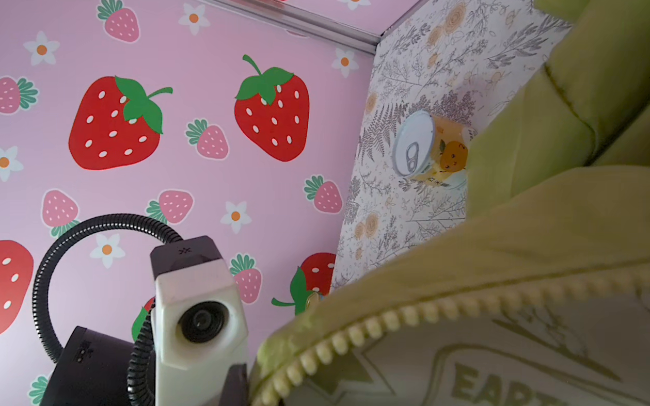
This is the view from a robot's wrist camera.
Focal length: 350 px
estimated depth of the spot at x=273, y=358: 80 millimeters
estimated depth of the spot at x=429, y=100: 534 millimeters
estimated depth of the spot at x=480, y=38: 464 millimeters
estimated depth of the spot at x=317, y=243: 766 millimeters
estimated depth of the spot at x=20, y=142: 547 millimeters
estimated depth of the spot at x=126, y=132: 618 millimeters
